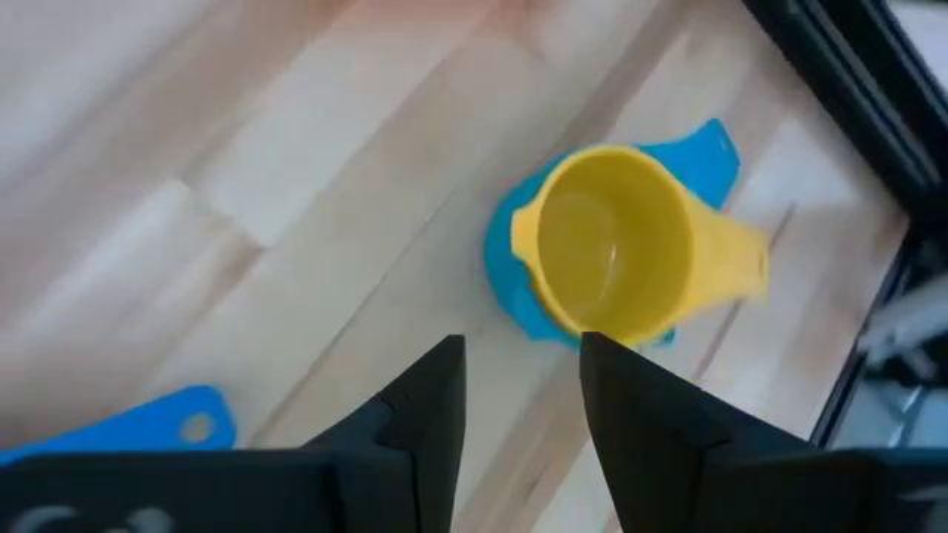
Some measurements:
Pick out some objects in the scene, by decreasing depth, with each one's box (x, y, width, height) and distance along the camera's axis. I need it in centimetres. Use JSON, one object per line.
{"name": "yellow toy cup", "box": [511, 145, 256, 200], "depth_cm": 23.8}
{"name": "blue plastic utensil", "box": [0, 386, 237, 79], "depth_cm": 15.6}

